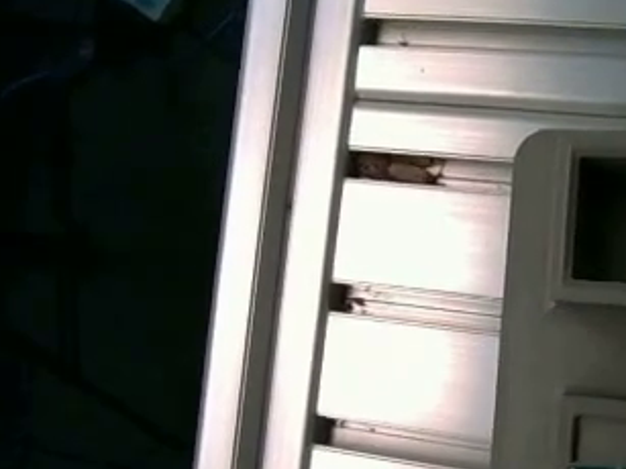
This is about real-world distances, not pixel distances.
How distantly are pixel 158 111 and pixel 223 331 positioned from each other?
1029 mm

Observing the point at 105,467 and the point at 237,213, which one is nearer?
the point at 237,213

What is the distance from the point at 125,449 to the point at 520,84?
43.09 inches

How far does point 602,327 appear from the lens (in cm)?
19.6

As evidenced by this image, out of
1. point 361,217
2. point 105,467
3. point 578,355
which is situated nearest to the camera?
point 578,355

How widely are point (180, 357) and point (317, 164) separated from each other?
0.992 m

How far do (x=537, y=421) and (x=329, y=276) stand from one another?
69 millimetres

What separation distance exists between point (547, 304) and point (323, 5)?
105mm

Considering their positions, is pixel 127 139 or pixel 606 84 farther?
pixel 127 139

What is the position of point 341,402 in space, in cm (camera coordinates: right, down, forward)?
(0.8, 4.7, 22.6)

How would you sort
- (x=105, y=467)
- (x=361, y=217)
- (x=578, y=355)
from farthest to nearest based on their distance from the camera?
1. (x=105, y=467)
2. (x=361, y=217)
3. (x=578, y=355)

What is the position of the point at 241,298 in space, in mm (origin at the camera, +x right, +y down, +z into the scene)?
(-19, 18, 228)

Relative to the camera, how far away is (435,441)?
8.53 inches

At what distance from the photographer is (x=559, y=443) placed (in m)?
0.191

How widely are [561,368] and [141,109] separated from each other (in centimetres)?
110.3

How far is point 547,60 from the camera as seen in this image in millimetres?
219

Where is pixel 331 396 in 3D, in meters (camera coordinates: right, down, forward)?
(0.005, 0.046, 0.227)

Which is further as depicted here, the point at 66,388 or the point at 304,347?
the point at 66,388

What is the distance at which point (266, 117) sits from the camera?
23.0 cm

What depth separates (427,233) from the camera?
0.222 m

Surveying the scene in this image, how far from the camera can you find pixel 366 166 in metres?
0.231

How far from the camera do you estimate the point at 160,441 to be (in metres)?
1.180

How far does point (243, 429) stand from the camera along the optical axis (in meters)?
0.229
